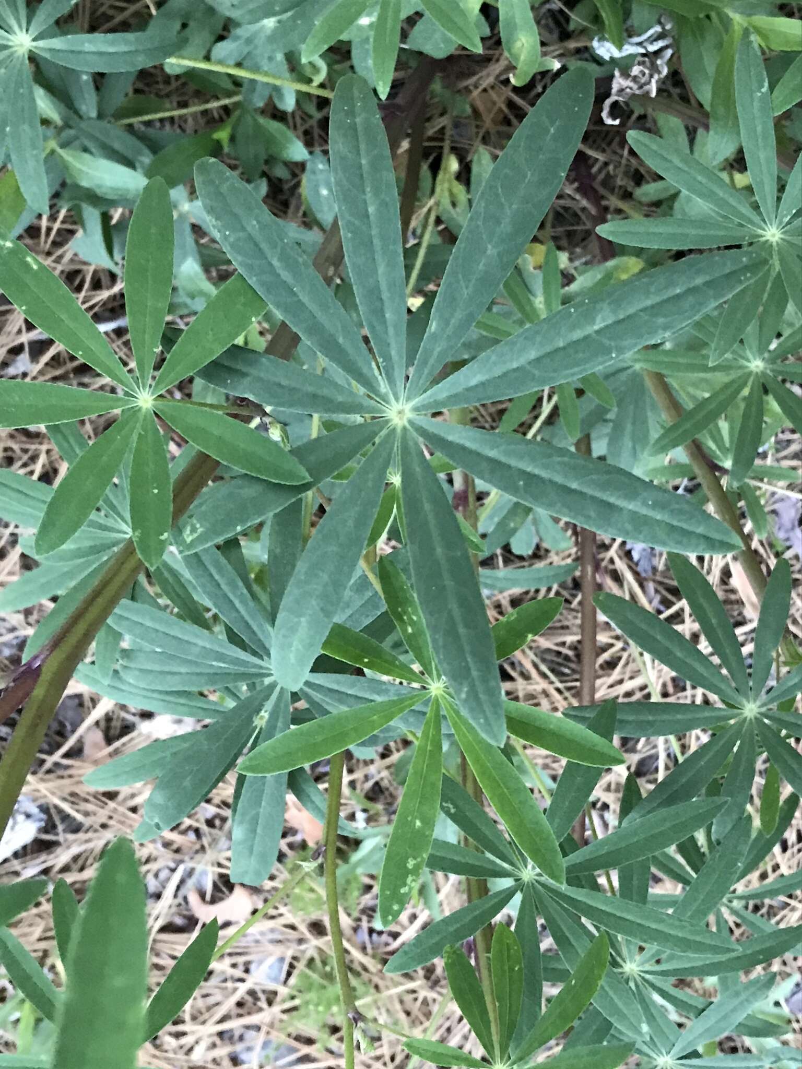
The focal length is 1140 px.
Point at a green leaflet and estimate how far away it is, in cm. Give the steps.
Location: (598, 328)
Endpoints: (418, 408), (762, 258)
Size in the image = sqrt((762 - 418)^2 + (408 - 258)^2) = 375 px
Physical size: about 7.8 cm
Depth = focal length * physical size / size in the image = 1140 * 7.8 / 375 = 23.7 cm
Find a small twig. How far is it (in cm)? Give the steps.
Location: (248, 75)
Endpoints: (165, 60), (331, 94)
Size in the image = sqrt((331 - 165)^2 + (94 - 60)^2) = 169 px
Physical size: about 5.1 cm
Depth = focal length * physical size / size in the image = 1140 * 5.1 / 169 = 34.4 cm
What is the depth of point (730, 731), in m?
0.319
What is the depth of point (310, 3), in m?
0.338
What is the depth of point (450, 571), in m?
0.237
